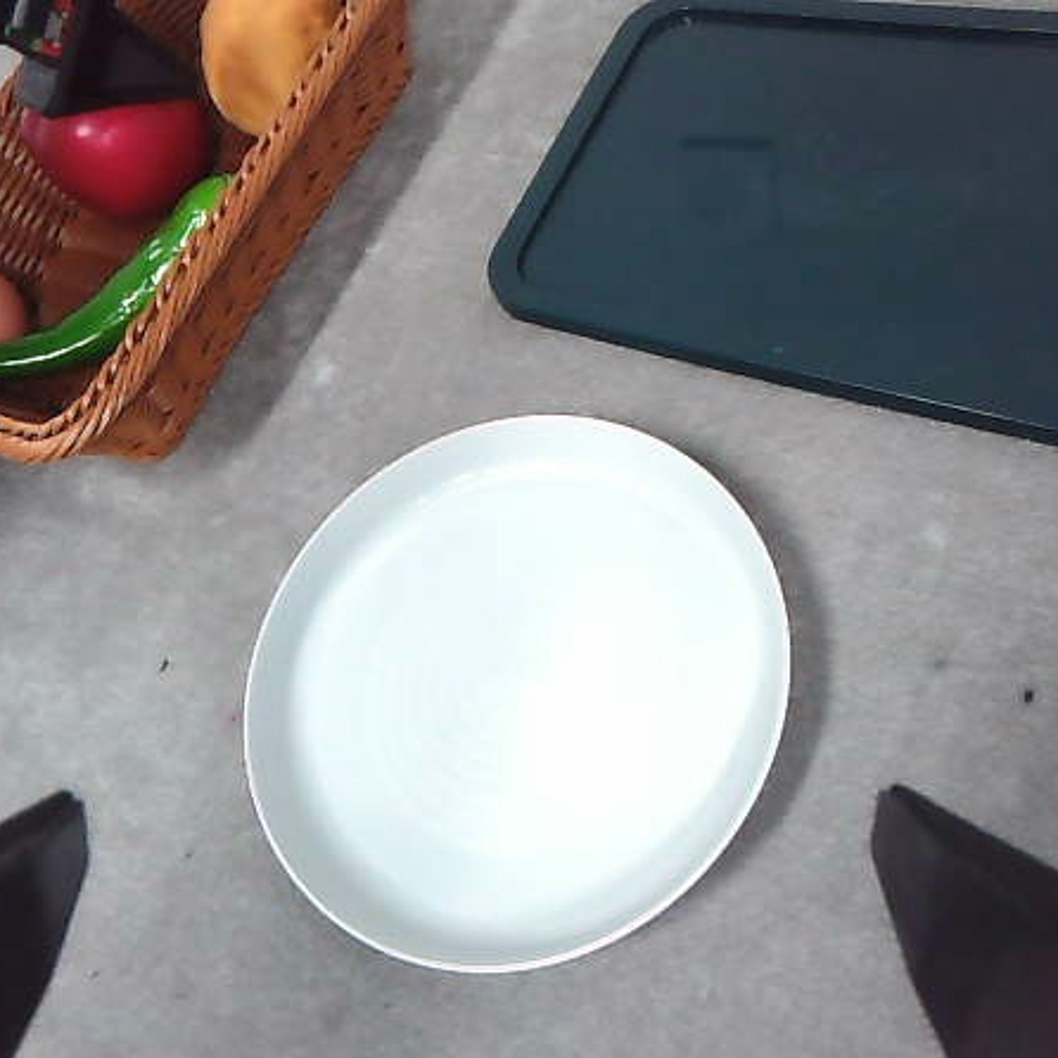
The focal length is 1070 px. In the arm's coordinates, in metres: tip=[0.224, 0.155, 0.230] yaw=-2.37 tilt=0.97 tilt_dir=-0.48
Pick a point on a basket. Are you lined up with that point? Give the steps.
Basket: at (236, 276)
Spot straight below the gripper: (800, 1034)
Gap right in the picture: about -0.179 m
Gap up in the picture: about 0.292 m
Picture right, in the arm's axes = (cos(yaw), sin(yaw)) = (cos(-2.37), sin(-2.37)) = (-0.717, -0.697)
Picture up, in the arm's axes = (-sin(yaw), cos(yaw)) = (0.697, -0.717)
Move = gap right * picture right + gap up * picture up = -0.179 * (-0.717, -0.697) + 0.292 * (0.697, -0.717) = (0.332, -0.085) m
Goal = tip + move = (0.224, 0.155) + (0.332, -0.085) = (0.556, 0.070) m
Distance to move = sqrt(0.332^2 + (-0.085)^2) = 0.343 m
Lined up (within 0.02 m)? 0.343 >= 0.02, so no
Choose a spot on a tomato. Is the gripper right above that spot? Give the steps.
Tomato: at (124, 153)
Spot straight below the gripper: (800, 1034)
Gap right in the picture: about -0.228 m
Gap up in the picture: about 0.361 m
Picture right, in the arm's axes = (cos(yaw), sin(yaw)) = (cos(-2.37), sin(-2.37)) = (-0.717, -0.697)
Picture up, in the arm's axes = (-sin(yaw), cos(yaw)) = (0.697, -0.717)
Move = gap right * picture right + gap up * picture up = -0.228 * (-0.717, -0.697) + 0.361 * (0.697, -0.717) = (0.415, -0.100) m
Goal = tip + move = (0.224, 0.155) + (0.415, -0.100) = (0.639, 0.055) m
Distance to move = sqrt(0.415^2 + (-0.100)^2) = 0.427 m
Lined up (within 0.02 m)? 0.427 >= 0.02, so no
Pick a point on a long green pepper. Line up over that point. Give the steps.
Long green pepper: at (93, 319)
Spot straight below the gripper: (800, 1034)
Gap right in the picture: about -0.241 m
Gap up in the picture: about 0.281 m
Picture right, in the arm's axes = (cos(yaw), sin(yaw)) = (cos(-2.37), sin(-2.37)) = (-0.717, -0.697)
Picture up, in the arm's axes = (-sin(yaw), cos(yaw)) = (0.697, -0.717)
Move = gap right * picture right + gap up * picture up = -0.241 * (-0.717, -0.697) + 0.281 * (0.697, -0.717) = (0.369, -0.034) m
Goal = tip + move = (0.224, 0.155) + (0.369, -0.034) = (0.593, 0.121) m
Distance to move = sqrt(0.369^2 + (-0.034)^2) = 0.371 m
Lined up before moving (within 0.02 m)? 0.371 >= 0.02, so no
